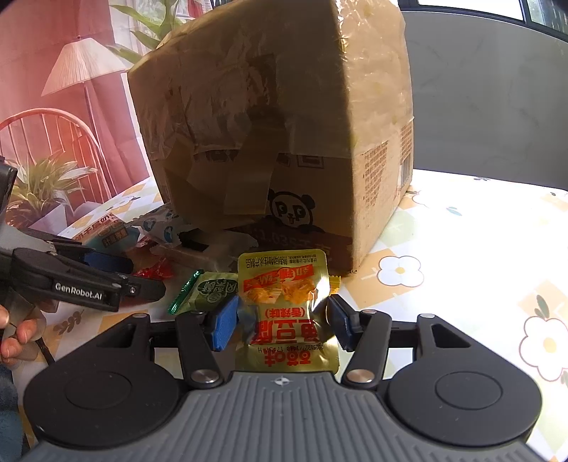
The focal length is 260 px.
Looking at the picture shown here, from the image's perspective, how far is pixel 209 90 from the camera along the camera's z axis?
18.2cm

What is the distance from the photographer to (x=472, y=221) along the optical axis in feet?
0.75

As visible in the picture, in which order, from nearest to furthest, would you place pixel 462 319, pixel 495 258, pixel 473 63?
pixel 462 319
pixel 495 258
pixel 473 63

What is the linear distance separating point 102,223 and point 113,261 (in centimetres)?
8.7

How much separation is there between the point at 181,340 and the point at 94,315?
213 mm

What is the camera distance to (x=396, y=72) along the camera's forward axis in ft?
0.61

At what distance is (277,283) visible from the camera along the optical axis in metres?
0.13

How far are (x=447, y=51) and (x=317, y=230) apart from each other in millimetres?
1343

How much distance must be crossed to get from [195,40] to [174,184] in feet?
0.40

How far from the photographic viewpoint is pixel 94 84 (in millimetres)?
443

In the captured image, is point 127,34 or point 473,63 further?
point 473,63

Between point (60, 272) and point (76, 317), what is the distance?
0.407 ft

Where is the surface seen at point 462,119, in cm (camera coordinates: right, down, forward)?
(91.6, -58.9, 102.1)

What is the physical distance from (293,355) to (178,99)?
0.23m

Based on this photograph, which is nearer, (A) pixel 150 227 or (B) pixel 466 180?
(A) pixel 150 227

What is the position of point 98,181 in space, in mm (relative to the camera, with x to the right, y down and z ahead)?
(-455, -133, 532)

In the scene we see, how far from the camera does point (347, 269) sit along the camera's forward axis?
7.91 inches

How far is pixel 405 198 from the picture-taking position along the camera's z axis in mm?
291

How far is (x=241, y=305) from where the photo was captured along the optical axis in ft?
0.41

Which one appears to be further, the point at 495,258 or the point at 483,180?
the point at 483,180

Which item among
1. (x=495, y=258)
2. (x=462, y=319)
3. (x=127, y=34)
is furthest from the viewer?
(x=127, y=34)

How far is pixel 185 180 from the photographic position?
0.21 m

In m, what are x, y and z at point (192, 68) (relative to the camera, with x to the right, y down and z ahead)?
(-0.074, -0.137, 0.176)
